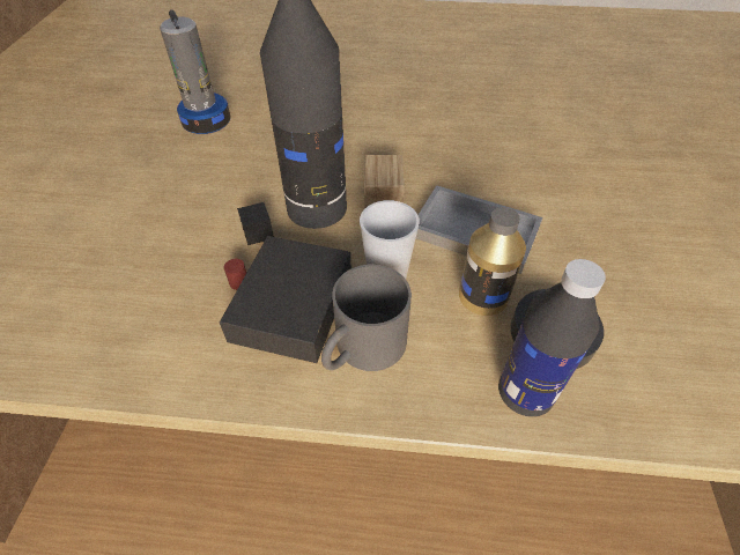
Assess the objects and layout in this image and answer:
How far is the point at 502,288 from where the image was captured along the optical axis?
1.854 ft

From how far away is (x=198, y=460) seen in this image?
50.40 inches

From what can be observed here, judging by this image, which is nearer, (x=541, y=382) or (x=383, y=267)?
(x=541, y=382)

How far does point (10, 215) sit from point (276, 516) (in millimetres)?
866

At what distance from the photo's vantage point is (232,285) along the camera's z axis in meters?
0.624

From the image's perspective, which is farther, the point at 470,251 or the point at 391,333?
the point at 470,251

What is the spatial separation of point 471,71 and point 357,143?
332mm

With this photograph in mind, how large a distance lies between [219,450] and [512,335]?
3.239 feet

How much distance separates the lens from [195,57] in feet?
2.525

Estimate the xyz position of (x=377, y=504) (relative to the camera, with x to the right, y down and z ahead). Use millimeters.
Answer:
(18, 553, 1210)

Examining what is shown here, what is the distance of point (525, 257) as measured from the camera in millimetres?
639

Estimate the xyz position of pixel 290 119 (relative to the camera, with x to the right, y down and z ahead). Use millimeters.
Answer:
(-91, -182, 573)

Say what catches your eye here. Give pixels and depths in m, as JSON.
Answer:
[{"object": "mug", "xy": [369, 304], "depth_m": 0.591}, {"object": "bottle", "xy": [493, 264], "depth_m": 0.535}, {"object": "cube", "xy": [256, 223], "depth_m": 0.658}]

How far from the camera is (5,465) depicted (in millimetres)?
1140

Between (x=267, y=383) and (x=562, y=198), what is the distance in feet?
1.653

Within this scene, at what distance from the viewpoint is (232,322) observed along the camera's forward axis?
0.547 meters

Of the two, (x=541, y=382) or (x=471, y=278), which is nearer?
(x=541, y=382)

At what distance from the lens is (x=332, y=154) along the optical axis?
622mm
